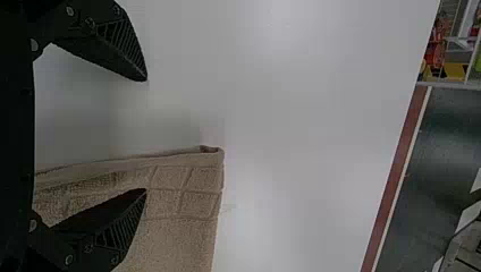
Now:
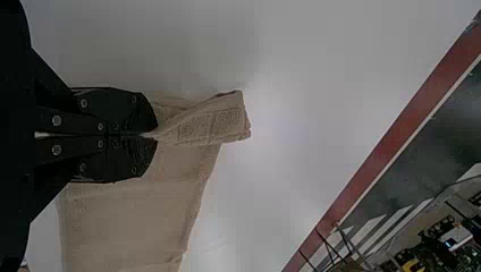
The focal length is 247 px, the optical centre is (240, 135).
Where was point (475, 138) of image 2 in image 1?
[451, 185]
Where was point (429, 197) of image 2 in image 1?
[438, 257]
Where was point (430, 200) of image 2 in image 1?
[440, 260]
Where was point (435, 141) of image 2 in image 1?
[417, 196]
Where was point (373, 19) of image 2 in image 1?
[337, 120]
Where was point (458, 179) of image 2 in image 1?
[456, 230]
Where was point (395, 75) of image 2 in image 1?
[368, 158]
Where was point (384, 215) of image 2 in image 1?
out of view
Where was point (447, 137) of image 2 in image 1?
[427, 190]
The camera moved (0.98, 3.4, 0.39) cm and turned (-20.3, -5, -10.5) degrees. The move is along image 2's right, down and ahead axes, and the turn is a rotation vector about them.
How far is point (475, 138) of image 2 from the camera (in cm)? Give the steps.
Same point in image 1: (451, 185)
Lens distortion: small
Corrected for the turn = (451, 185) rotated by (20.3, 5, 10.5) degrees = (477, 139)
Parallax in x = 477 - 475 = 2 px, too small to triangulate
Depth by eye ~ 381.9 cm
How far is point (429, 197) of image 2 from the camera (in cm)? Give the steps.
Same point in image 1: (438, 257)
Lens distortion: small
Corrected for the turn = (438, 257) rotated by (20.3, 5, 10.5) degrees = (430, 198)
Parallax in x = 430 - 429 = 1 px, too small to triangulate
Depth by eye ~ 497.6 cm
